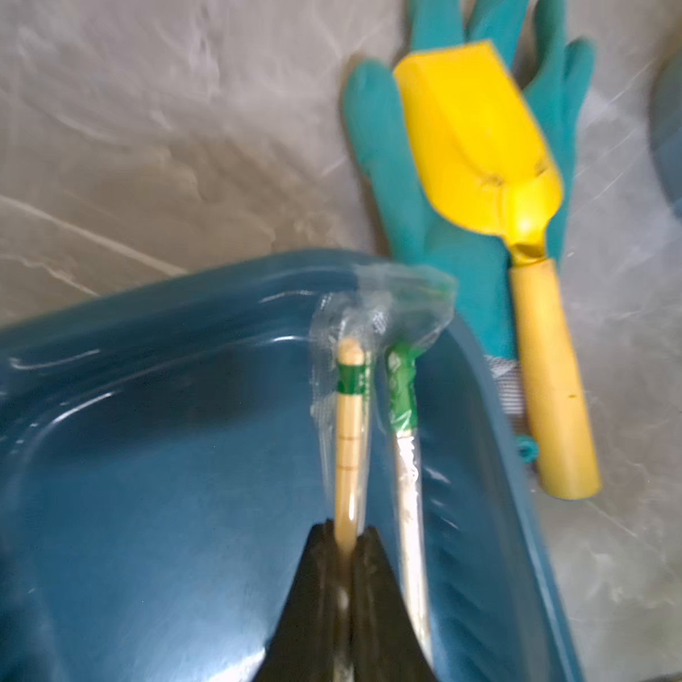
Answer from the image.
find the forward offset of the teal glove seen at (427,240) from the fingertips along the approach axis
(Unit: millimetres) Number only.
94

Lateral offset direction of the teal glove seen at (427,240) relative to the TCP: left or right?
right

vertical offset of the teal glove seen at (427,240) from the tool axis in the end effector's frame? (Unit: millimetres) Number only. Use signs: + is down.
-49

